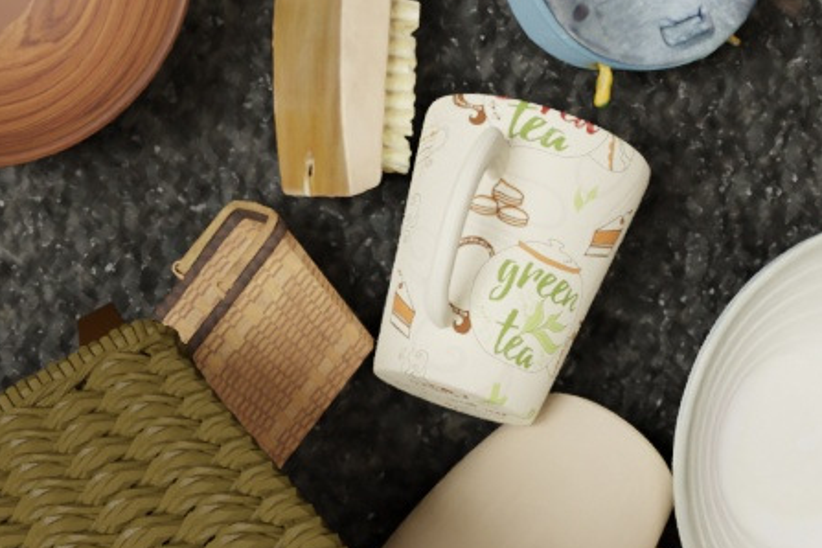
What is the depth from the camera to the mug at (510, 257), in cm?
57.4
